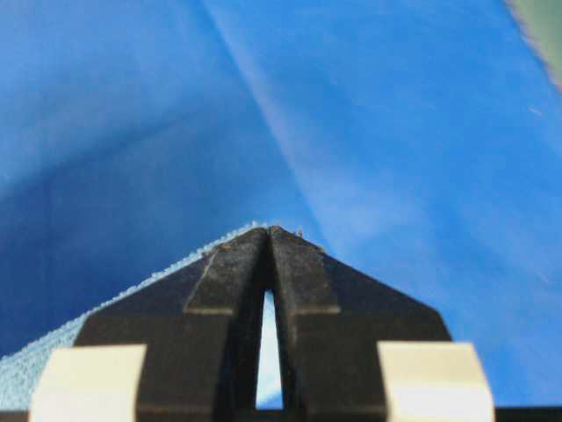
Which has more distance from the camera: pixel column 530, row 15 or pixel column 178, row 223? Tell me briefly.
Pixel column 530, row 15.
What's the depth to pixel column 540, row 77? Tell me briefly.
Close to 12.8 inches.
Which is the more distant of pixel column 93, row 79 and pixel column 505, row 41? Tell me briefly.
Probably pixel column 505, row 41.
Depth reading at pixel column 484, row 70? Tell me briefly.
Around 12.6 inches.
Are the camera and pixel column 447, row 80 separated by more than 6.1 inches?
yes
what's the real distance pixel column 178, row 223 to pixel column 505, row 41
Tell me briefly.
Roughly 8.3 inches.
